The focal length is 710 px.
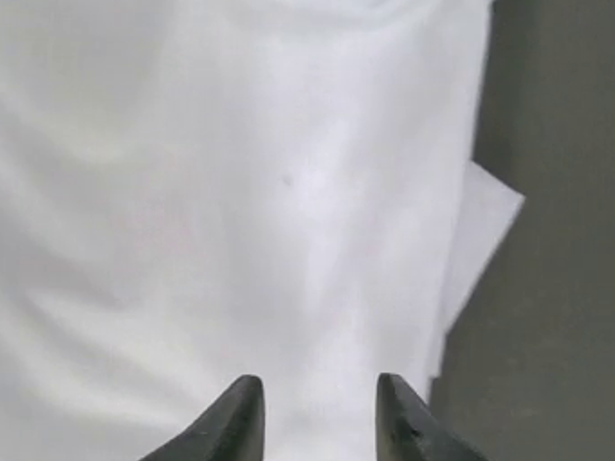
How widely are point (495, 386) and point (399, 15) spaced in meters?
0.121

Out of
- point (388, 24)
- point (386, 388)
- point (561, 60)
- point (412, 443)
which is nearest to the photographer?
point (412, 443)

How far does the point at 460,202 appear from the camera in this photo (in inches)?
8.29

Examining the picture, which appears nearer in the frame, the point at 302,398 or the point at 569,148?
the point at 302,398

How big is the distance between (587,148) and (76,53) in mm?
156

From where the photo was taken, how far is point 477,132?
22.7cm

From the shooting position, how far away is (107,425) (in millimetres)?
199

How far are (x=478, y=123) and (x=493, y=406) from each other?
0.093 metres

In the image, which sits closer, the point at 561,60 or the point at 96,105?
the point at 96,105

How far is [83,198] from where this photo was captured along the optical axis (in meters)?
0.201

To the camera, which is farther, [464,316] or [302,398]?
[464,316]

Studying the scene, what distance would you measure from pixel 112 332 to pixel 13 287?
0.030 metres

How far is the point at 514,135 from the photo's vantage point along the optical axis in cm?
22.7

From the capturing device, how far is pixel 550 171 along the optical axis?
22.7cm

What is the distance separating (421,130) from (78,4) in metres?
0.094

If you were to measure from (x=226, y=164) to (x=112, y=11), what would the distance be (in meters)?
0.048

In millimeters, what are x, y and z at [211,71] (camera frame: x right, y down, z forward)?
(-25, -42, 194)

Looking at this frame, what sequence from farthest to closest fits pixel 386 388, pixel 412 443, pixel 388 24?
1. pixel 388 24
2. pixel 386 388
3. pixel 412 443

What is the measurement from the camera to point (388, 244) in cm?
19.4

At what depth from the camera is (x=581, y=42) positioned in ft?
0.744

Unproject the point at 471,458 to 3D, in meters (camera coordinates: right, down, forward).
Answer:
(0.023, 0.032, 0.095)

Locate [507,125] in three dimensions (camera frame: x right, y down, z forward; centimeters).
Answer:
(6.4, -3.3, 22.7)

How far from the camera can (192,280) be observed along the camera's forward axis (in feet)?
0.654
